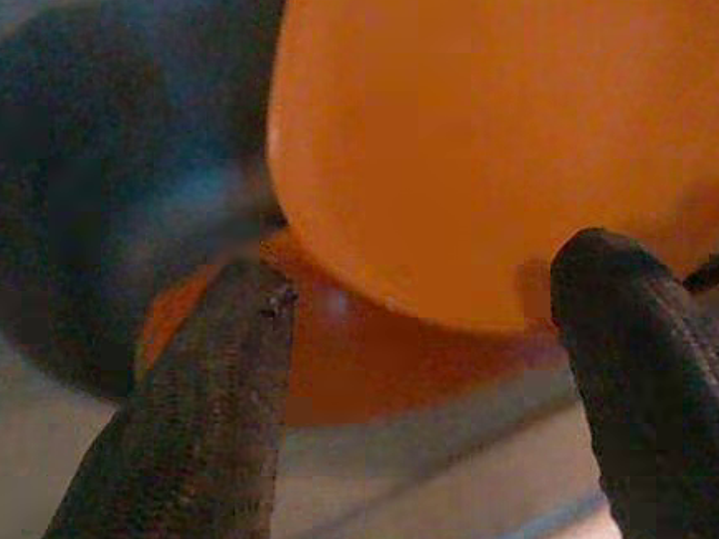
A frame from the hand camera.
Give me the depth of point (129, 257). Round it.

43 cm

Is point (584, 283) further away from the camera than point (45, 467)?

no

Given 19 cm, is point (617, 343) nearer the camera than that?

yes

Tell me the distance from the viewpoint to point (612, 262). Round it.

9 cm

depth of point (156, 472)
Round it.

6 cm

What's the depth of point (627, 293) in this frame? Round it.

8 cm

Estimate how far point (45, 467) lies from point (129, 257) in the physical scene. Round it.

29 cm

